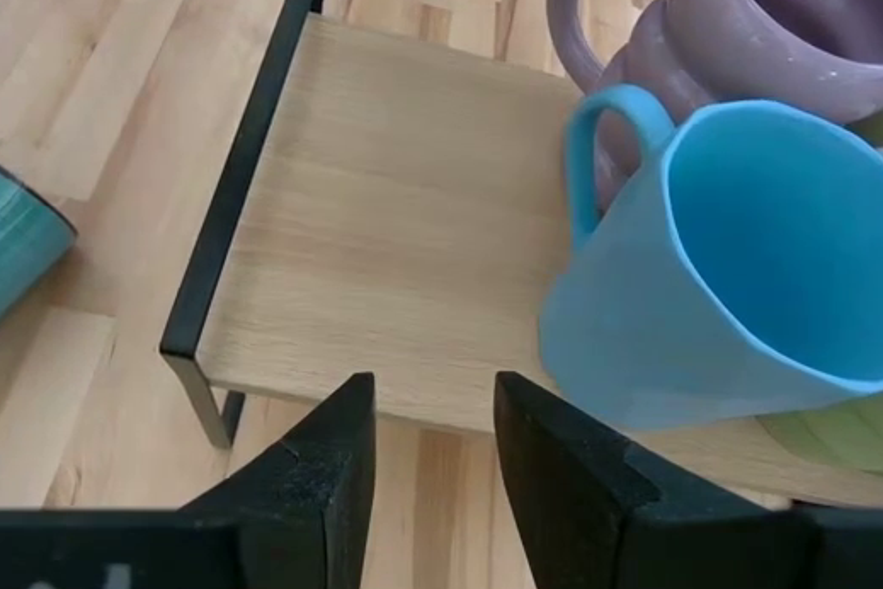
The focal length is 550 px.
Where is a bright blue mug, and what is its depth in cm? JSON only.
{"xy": [757, 217], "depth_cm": 19.1}
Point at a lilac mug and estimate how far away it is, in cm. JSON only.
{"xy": [742, 24], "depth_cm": 17.0}
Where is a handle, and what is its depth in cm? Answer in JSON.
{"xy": [625, 97], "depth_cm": 17.7}
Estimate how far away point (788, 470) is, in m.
0.228
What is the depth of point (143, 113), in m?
0.415
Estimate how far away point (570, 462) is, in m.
0.071
